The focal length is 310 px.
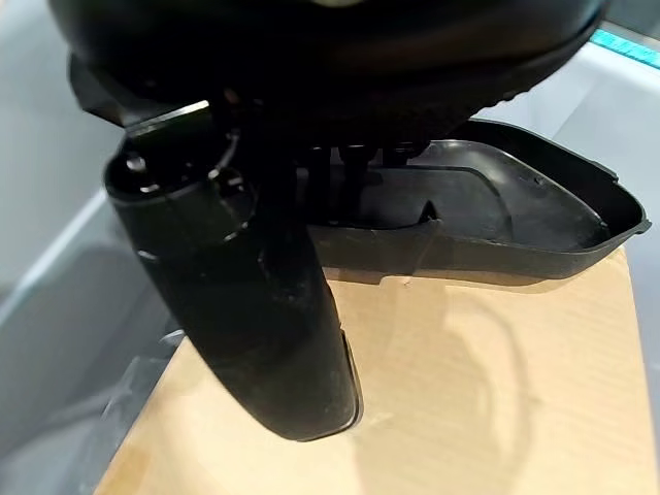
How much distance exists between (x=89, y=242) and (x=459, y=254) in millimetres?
227

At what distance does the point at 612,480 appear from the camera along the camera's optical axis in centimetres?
13.7

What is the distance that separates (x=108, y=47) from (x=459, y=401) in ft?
0.581

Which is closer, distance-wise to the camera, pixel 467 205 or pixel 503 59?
pixel 503 59

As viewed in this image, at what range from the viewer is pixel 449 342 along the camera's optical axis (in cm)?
16.8

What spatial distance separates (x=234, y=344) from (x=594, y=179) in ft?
0.767

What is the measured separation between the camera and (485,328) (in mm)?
172

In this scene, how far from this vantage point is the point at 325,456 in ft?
0.460

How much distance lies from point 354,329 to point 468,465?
7.9 centimetres

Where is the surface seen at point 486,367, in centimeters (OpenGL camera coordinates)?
(8.2, -5.7, -16.2)

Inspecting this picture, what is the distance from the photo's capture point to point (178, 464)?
13.7 centimetres

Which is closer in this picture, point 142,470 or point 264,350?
point 264,350

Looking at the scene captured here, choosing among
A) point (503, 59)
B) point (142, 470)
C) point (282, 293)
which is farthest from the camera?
point (142, 470)

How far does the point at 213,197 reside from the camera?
0.054m

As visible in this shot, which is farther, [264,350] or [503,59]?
[264,350]

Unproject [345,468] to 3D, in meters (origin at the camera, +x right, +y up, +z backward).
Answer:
(0.007, -0.094, -0.138)

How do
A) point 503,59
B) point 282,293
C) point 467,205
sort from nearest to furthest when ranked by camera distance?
point 503,59 → point 282,293 → point 467,205

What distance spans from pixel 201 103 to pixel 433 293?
160 mm

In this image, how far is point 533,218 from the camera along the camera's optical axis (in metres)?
0.187

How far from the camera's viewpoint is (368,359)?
6.46 inches

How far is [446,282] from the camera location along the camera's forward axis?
18.3cm

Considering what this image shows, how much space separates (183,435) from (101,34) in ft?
0.509

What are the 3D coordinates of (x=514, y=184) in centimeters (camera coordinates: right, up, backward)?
(12.0, 4.8, -20.3)
